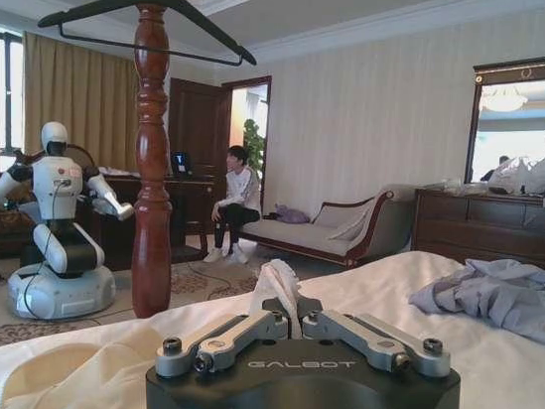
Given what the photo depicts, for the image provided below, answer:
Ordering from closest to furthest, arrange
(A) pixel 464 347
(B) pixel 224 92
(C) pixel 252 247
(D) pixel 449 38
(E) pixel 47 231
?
(A) pixel 464 347 < (E) pixel 47 231 < (D) pixel 449 38 < (C) pixel 252 247 < (B) pixel 224 92

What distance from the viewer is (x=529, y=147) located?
2.952 m

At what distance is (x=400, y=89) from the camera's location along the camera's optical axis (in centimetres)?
370.4

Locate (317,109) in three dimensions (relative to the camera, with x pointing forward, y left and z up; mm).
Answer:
(4378, -499, 1058)

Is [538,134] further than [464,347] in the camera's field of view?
Yes

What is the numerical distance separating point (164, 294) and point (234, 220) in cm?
306.6

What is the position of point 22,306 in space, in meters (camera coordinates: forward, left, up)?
(2.128, 1.398, -0.569)

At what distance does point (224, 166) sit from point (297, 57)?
1762 mm

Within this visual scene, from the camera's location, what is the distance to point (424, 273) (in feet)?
4.310

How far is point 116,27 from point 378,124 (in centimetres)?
329.4

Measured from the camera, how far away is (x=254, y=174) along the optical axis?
4.059 m

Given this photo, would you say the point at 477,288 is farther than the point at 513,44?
No

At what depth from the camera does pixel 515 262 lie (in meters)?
1.046

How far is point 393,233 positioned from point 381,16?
2.129 m

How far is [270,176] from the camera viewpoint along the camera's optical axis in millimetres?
4876

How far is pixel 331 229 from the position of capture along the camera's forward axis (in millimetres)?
3874

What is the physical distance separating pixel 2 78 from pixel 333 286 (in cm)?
476.7

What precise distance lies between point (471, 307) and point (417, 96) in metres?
3.078

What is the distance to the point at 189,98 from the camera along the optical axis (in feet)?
16.853

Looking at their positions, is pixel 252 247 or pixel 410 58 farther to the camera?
pixel 252 247

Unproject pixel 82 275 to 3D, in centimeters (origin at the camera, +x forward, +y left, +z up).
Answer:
(230.5, 113.9, -42.7)

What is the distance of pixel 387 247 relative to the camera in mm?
3374

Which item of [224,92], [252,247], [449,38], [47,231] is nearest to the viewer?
[47,231]
